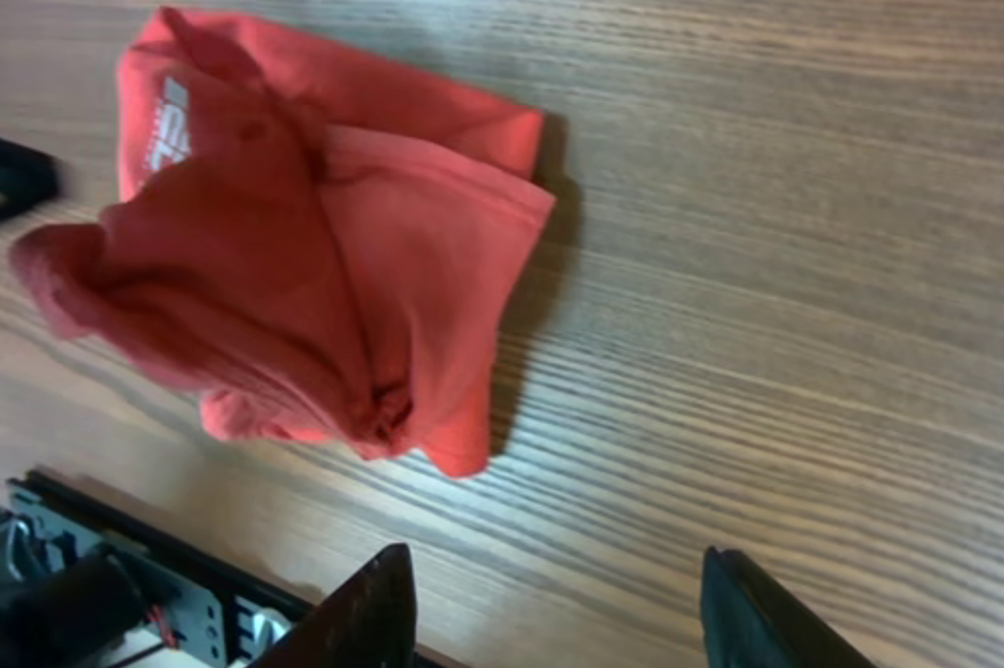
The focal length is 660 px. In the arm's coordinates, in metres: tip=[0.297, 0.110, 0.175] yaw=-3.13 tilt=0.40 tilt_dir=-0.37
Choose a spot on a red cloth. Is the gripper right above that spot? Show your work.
Red cloth: at (293, 271)
Going straight down, the gripper lands at: (746, 304)
Gap right in the image ≈ -0.180 m
Gap up in the image ≈ 0.009 m
Image right, in the arm's axes = (cos(yaw), sin(yaw)) = (cos(-3.13), sin(-3.13)) = (-1.000, -0.012)
Image up, in the arm's axes = (-sin(yaw), cos(yaw)) = (0.012, -1.000)
Move = gap right × image right + gap up × image up = -0.180 × (-1.000, -0.012) + 0.009 × (0.012, -1.000) = (0.180, -0.007) m
Goal = tip + move = (0.297, 0.110) + (0.180, -0.007) = (0.477, 0.103) m
Distance to move = √(0.180² + (-0.007)²) = 0.180 m
Lined up (within 0.02 m)? 0.180 ≥ 0.02, so no
